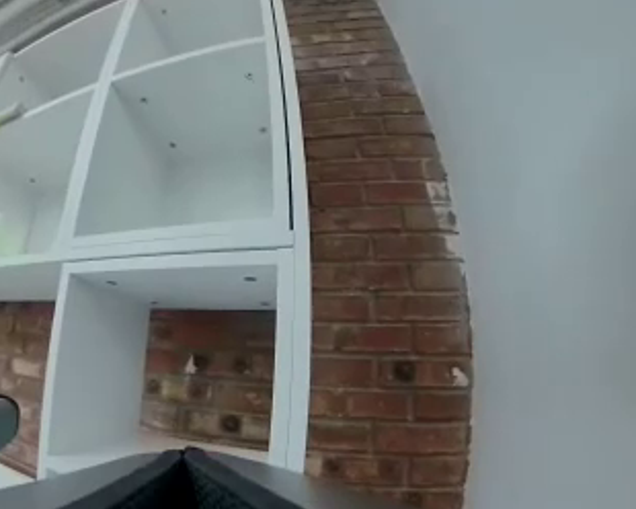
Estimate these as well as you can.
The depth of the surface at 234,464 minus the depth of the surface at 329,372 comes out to -46.7 cm.
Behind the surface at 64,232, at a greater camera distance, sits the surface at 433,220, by 36.5 cm.
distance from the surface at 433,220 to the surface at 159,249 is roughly 54.6 cm
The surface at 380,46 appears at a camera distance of 84.9 cm.
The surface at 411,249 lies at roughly 64.0 cm from the camera.
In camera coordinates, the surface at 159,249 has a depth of 29.4 cm.
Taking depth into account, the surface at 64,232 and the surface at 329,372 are 48.6 cm apart.
